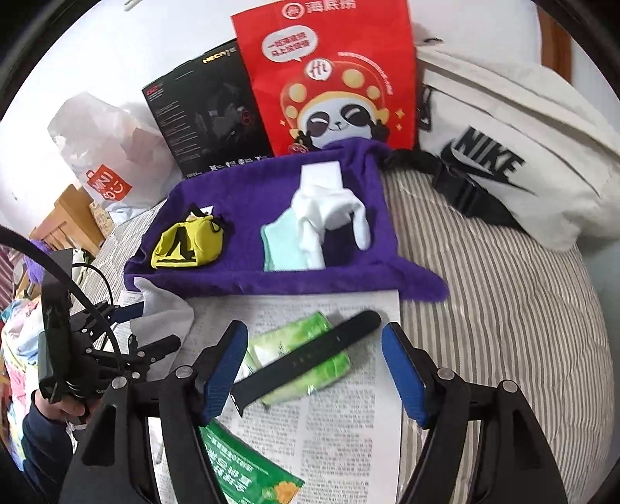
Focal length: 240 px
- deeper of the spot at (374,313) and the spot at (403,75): spot at (403,75)
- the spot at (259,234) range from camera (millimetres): 280
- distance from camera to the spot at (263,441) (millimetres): 147
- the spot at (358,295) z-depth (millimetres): 206
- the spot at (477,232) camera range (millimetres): 232
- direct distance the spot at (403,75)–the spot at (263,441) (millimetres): 421
